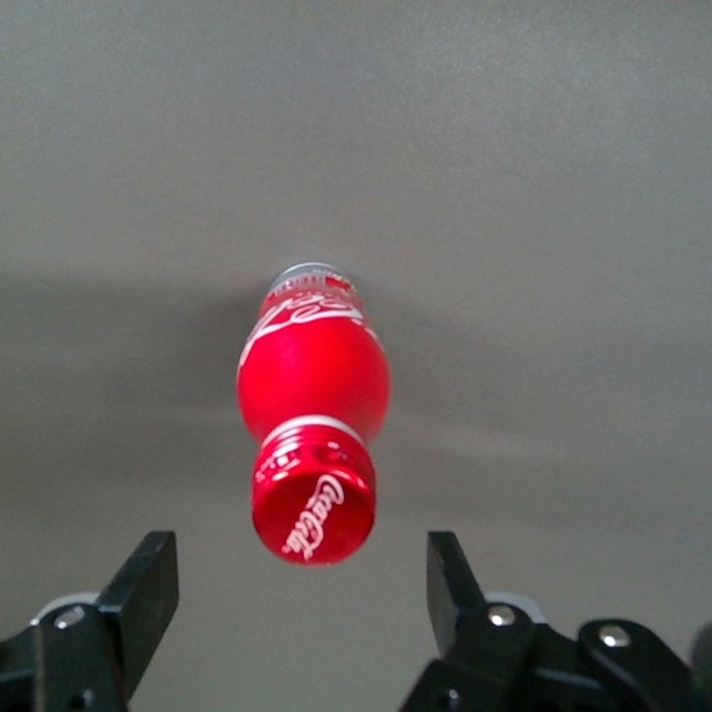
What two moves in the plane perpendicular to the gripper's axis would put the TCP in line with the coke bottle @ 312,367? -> 0.005 meters right / 0.050 meters up.
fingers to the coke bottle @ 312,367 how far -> 0.051 meters.
